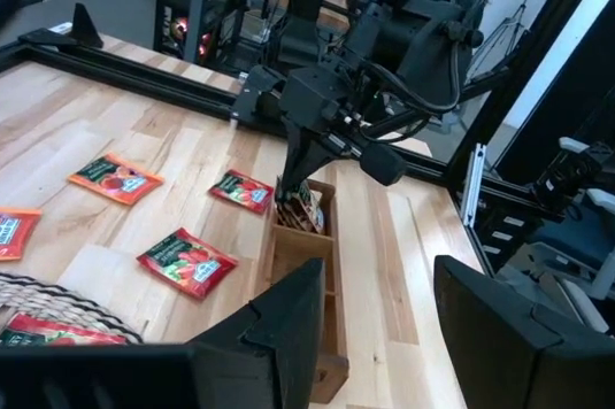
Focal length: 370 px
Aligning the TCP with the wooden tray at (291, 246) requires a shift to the left.
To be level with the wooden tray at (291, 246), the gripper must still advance 27.7 cm.
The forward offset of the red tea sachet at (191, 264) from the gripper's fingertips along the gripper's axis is 23.6 cm.
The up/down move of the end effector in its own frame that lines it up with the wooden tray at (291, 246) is 12.3 cm down.
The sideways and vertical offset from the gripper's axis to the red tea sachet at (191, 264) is 16.9 cm to the left and 12.4 cm down.
